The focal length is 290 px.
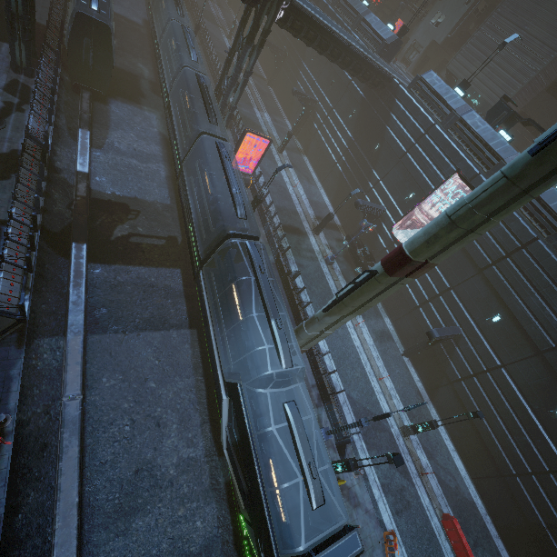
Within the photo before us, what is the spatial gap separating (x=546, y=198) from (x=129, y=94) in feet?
110

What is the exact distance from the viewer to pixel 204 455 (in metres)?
13.8

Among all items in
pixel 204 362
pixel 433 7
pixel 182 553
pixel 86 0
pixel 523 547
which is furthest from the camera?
pixel 433 7

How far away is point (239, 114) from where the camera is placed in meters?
33.2

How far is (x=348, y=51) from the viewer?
76.9 feet

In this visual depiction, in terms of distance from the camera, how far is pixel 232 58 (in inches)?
958

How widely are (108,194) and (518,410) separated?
29.7 m

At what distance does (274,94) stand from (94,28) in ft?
93.2

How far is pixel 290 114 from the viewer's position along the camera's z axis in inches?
1571

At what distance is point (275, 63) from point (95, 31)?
28327mm

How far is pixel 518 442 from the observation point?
1821 centimetres

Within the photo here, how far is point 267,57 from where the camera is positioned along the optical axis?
45.5 metres

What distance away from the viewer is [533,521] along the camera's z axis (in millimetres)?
17469

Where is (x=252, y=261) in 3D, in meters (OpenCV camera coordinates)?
(-1.23, -0.82, 13.63)

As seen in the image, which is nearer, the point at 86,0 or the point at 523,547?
the point at 523,547

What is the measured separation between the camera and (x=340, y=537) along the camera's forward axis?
9.32 meters

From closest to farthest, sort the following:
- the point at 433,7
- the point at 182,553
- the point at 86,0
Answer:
the point at 182,553, the point at 86,0, the point at 433,7

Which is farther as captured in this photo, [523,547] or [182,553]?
[523,547]

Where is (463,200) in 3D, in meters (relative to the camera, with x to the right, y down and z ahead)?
(5.83, -2.46, 9.10)

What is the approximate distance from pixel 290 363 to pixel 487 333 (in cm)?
1626

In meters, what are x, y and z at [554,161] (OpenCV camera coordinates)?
(7.39, -3.14, 7.73)

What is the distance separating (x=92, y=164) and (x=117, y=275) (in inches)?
359

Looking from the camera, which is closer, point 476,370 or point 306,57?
point 476,370
